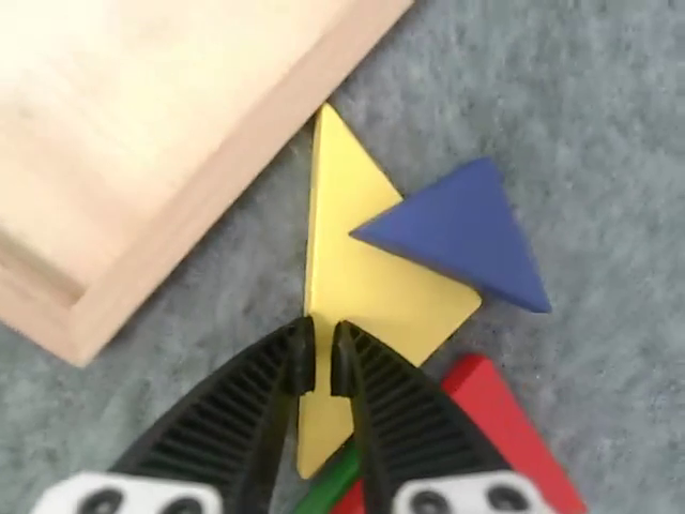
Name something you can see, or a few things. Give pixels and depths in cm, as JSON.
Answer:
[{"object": "wooden tray", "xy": [183, 231], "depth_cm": 11.8}, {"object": "yellow triangle", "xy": [359, 284], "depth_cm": 13.6}, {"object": "counter", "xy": [567, 97], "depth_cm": 15.2}]

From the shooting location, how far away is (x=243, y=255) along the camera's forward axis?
0.130 metres

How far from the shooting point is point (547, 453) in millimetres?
156

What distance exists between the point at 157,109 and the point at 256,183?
0.029m

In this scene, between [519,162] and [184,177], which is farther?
[519,162]

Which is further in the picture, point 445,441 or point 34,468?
point 34,468

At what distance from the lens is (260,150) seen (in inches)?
4.81

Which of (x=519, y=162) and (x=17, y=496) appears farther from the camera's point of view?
(x=519, y=162)

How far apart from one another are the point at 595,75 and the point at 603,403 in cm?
11.4

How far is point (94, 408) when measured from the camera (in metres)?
0.123

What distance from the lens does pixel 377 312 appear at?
0.139 meters

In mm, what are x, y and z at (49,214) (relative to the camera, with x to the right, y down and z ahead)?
(-66, -8, 112)

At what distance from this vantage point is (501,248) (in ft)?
0.454

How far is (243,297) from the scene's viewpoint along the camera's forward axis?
0.131 m

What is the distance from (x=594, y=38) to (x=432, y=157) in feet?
0.215

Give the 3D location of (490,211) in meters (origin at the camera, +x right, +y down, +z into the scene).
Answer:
(0.044, -0.011, 0.138)

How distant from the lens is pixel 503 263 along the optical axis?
0.454 feet
